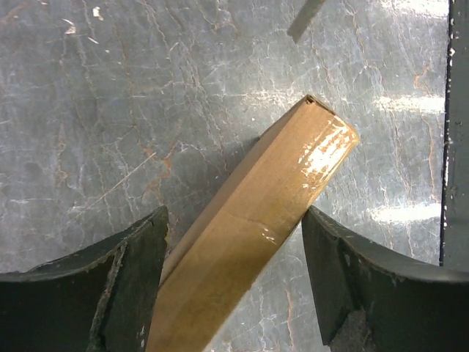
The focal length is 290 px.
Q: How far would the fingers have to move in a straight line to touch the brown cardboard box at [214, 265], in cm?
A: 3.0 cm
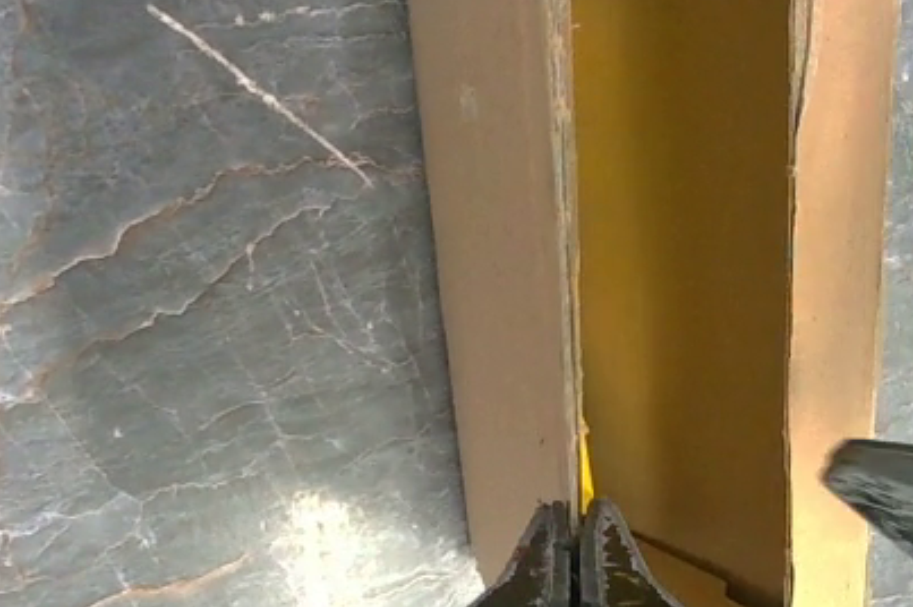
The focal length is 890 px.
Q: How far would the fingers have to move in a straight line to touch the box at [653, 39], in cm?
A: 12.6 cm
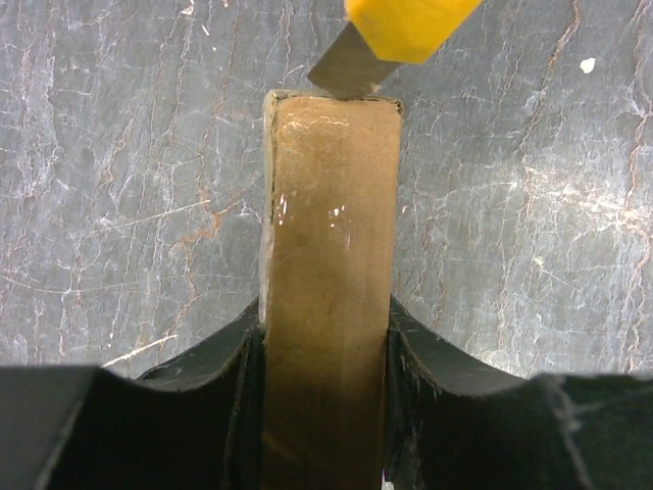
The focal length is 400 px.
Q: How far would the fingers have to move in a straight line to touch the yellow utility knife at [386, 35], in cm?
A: 9.7 cm
